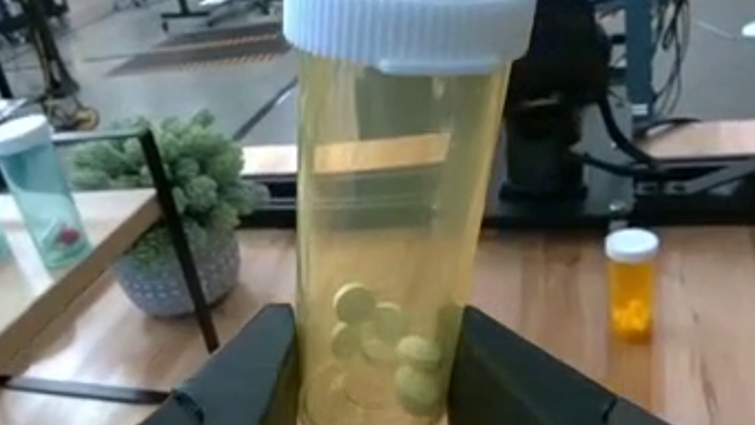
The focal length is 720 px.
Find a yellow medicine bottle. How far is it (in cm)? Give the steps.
Pixel: (634, 244)
Edges: (632, 229), (632, 339)
Apparent span = 339 − 229 = 110 px
Physical span ≈ 6.5 cm
Depth = focal length × physical span / apparent span = 720 × 6.5 / 110 = 42.5 cm
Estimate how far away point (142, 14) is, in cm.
601.8
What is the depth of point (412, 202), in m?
0.09
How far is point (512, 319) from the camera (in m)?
0.45
